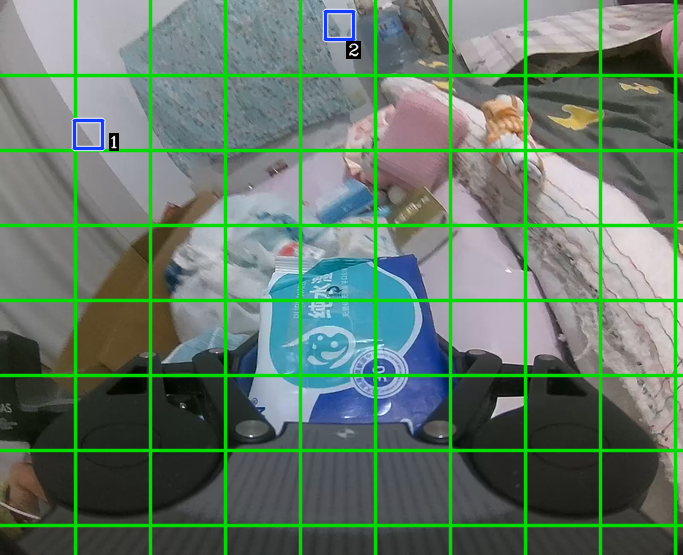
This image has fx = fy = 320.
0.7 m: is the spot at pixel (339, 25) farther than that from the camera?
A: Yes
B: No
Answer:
A
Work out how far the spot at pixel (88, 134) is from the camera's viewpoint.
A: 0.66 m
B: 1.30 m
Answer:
B
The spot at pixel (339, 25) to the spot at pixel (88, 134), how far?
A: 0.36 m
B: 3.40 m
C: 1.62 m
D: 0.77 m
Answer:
C
